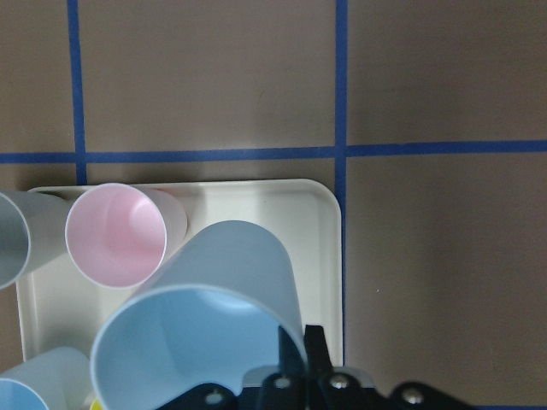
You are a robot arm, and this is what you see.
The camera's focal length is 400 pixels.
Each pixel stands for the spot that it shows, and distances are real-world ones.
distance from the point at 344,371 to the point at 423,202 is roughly 25.8 centimeters
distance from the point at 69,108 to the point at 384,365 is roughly 37.4 centimeters
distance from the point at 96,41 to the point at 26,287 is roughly 24.0 centimeters
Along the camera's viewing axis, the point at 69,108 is 36.2 centimeters out.
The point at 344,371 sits 12.1 centimeters from the camera.
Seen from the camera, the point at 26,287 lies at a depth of 37.9 centimeters.
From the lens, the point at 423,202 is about 34.9 centimeters away.
